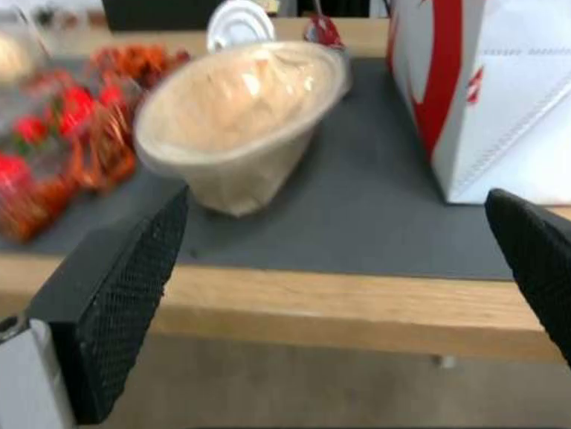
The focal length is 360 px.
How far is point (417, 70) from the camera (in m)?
0.351
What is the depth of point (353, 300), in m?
0.229
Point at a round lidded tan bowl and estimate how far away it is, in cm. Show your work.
Position in the image: (236, 115)
Edges: (180, 69), (303, 153)
Size in the image = √((303 - 180)² + (153 - 69)²) = 149 px
Real size ≈ 13.1 cm
Depth = focal length × real size / size in the image = 360 × 13.1 / 149 = 31.7 cm
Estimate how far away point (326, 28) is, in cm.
52.8
